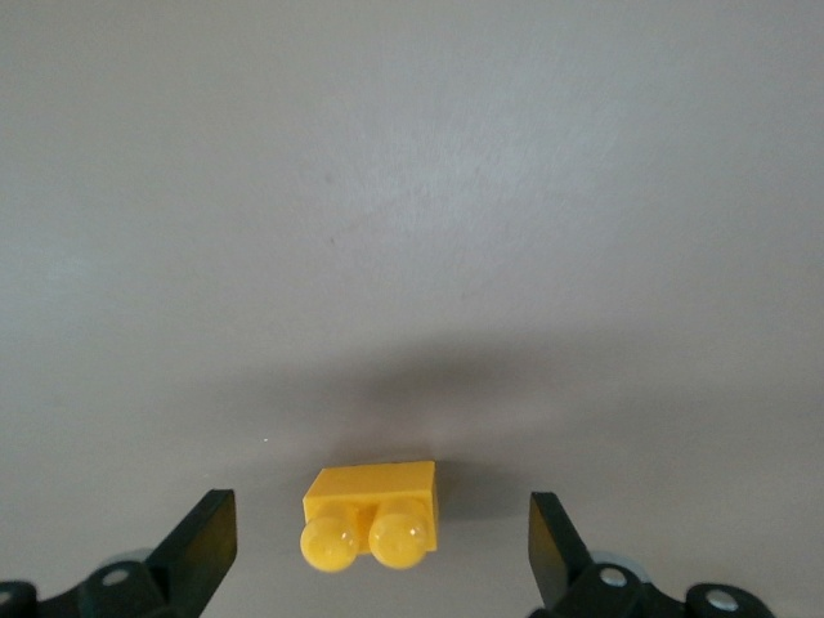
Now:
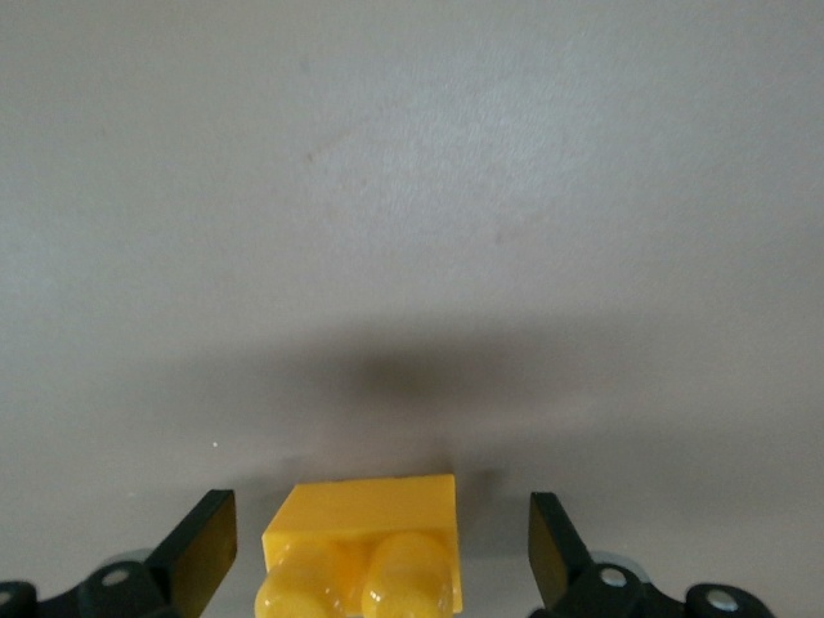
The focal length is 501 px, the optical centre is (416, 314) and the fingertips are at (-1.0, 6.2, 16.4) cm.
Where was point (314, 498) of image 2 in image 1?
[336, 476]
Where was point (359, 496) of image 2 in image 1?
[367, 476]
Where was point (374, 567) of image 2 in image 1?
[376, 519]
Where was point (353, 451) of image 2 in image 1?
[363, 444]
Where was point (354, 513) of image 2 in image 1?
[363, 485]
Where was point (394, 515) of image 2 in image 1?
[391, 487]
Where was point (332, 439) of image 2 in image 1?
[348, 436]
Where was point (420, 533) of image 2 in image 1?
[408, 497]
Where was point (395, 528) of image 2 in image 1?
[391, 494]
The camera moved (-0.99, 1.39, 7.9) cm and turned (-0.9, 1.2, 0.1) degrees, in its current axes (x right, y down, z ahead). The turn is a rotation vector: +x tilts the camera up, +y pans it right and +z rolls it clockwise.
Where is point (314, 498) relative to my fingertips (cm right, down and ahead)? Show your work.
Same point in image 1: (336, 476)
Lens distortion: small
With the camera's turn undone = (336, 476) rotated by (0.9, -1.2, -0.1) degrees = (326, 468)
Parallax in y = 468 - 498 = -30 px
Pixels from centre = 468 - 314 = 154 px
Depth = (focal length * move down - pixels from centre * move ahead) / parallax = (501 * 1.39 - 154 * 7.9) / (-30) = (696.39 - 1216.6) / (-30) = -520.21 / (-30) = 17.3 cm
Right of the camera = (x - centre x) * depth / focal length = (314 - 416) * 17.3 / 501 = -3.5 cm
Down from the camera = (y - centre y) * depth / focal length = (498 - 314) * 17.3 / 501 = 6.4 cm
From the fingertips = (right, down, depth) - fingertips = (-3.5, 6.4, 17.3) - (-1.0, 6.2, 16.4) = (-2.5, 0.2, 0.9) cm
Between the fingers? maybe
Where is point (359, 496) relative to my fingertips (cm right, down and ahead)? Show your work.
Same point in image 1: (367, 476)
Lens distortion: small
With the camera's turn undone = (367, 476) rotated by (0.9, -1.2, -0.1) degrees = (357, 468)
Parallax in y = 468 - 496 = -28 px
Pixels from centre = 468 - 314 = 154 px
Depth = (focal length * move down - pixels from centre * move ahead) / parallax = (501 * 1.39 - 154 * 7.9) / (-28) = (696.39 - 1216.6) / (-28) = -520.21 / (-28) = 18.6 cm
Right of the camera = (x - centre x) * depth / focal length = (359 - 416) * 18.6 / 501 = -2.1 cm
Down from the camera = (y - centre y) * depth / focal length = (496 - 314) * 18.6 / 501 = 6.8 cm
From the fingertips = (right, down, depth) - fingertips = (-2.1, 6.8, 18.6) - (-1.0, 6.2, 16.4) = (-1.1, 0.6, 2.2) cm
Between the fingers? no
